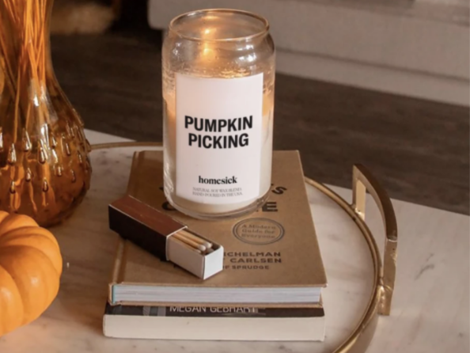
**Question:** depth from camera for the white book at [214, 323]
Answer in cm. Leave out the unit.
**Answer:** 65.4

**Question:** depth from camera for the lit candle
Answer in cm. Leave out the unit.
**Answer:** 67.5

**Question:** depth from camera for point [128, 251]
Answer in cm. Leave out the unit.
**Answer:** 68.3

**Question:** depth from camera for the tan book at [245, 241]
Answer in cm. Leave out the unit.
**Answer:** 69.1

